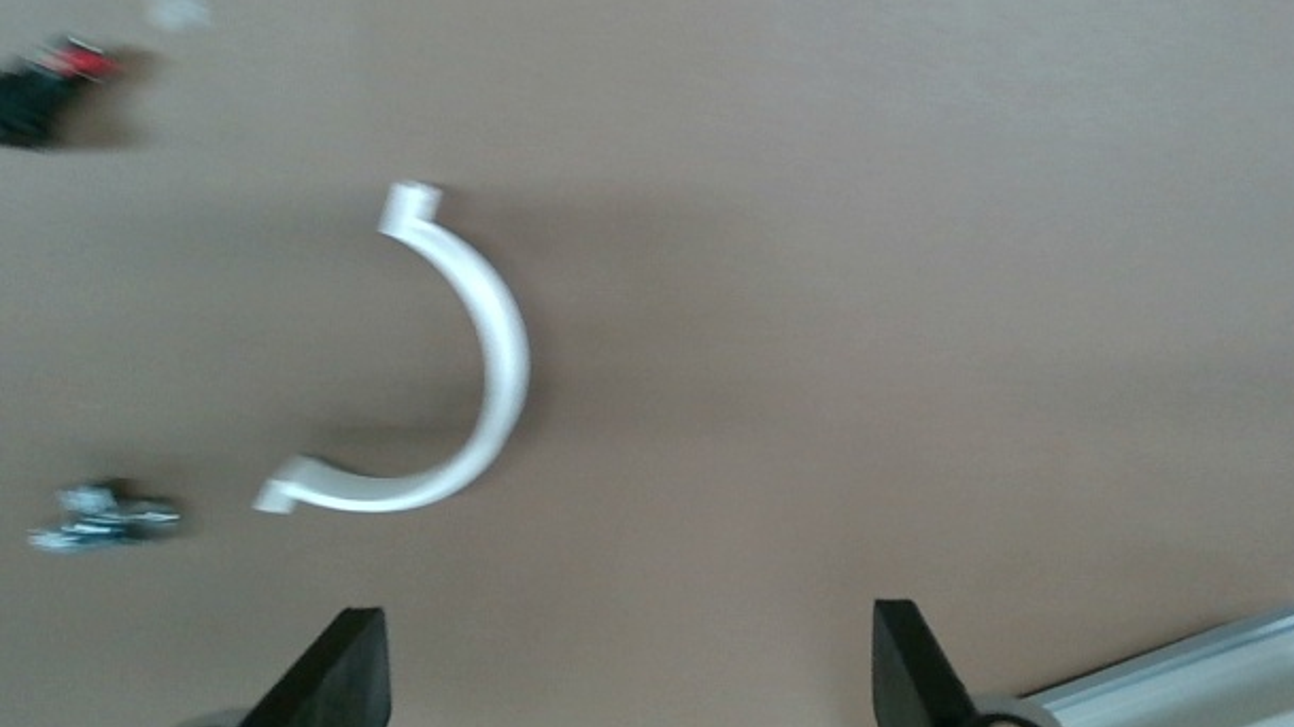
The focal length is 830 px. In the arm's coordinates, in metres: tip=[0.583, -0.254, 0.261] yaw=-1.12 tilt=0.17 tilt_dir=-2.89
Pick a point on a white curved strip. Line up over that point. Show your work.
White curved strip: pixel (309, 481)
Spot straight below the gripper: (682, 304)
Error right in the picture ~ -0.201 m
Error up in the picture ~ -0.091 m
Picture right, in the arm's axes = (cos(yaw), sin(yaw)) = (cos(-1.12), sin(-1.12)) = (0.436, -0.900)
Picture up, in the arm's axes = (-sin(yaw), cos(yaw)) = (0.900, 0.436)
Move = error right * picture right + error up * picture up = -0.201 * (0.436, -0.900) + (-0.091) * (0.900, 0.436) = (-0.170, 0.141) m
Goal = tip + move = (0.583, -0.254) + (-0.170, 0.141) = (0.413, -0.113) m
Length of the move = sqrt((-0.170)**2 + 0.141**2) = 0.221 m
Lined up before moving (within 0.02 m)? 0.221 >= 0.02, so no
